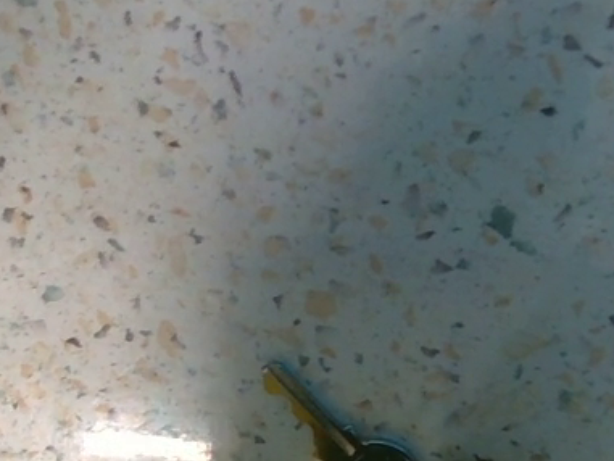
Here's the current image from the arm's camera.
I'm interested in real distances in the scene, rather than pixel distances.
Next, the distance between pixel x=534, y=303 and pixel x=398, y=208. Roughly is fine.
2 centimeters
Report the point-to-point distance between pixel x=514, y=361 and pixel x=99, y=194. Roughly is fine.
6 centimeters
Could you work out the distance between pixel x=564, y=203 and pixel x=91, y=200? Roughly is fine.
7 centimeters
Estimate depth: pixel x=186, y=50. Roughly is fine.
9 centimeters
